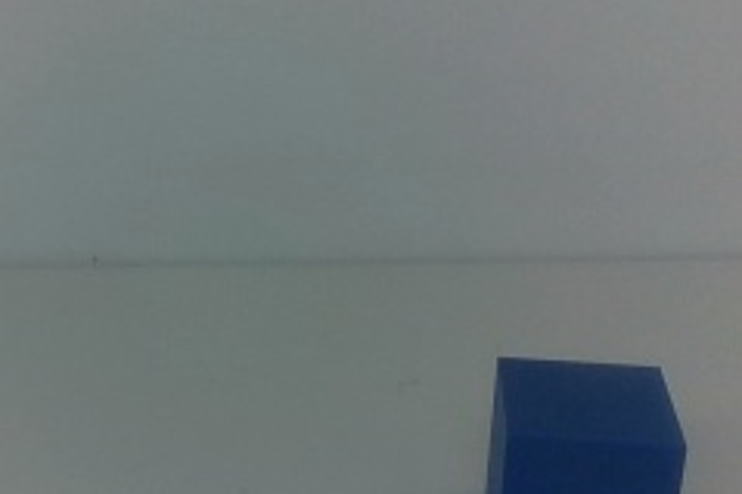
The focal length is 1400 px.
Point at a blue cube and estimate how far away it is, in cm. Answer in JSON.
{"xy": [588, 448], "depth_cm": 40.6}
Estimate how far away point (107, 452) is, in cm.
50.4
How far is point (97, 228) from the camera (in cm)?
64.1
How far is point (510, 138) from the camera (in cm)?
62.2
